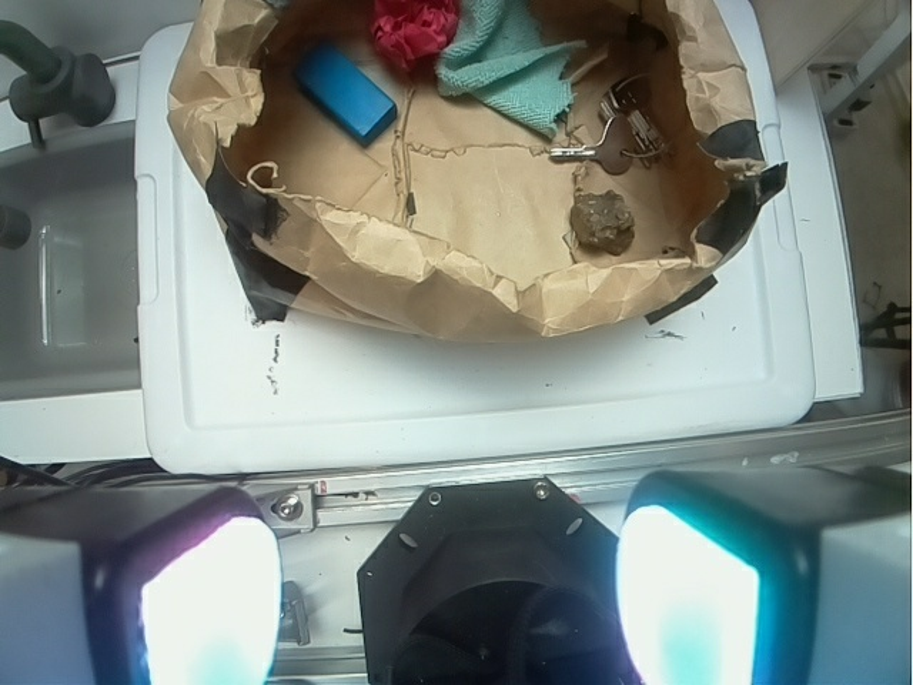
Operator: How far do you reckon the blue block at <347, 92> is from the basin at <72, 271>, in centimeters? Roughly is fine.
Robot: 22 centimeters.
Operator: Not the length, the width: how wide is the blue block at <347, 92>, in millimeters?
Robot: 33 millimeters.
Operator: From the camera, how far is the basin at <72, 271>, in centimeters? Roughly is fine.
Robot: 30 centimeters.
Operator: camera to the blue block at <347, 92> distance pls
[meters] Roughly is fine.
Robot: 0.28 meters.
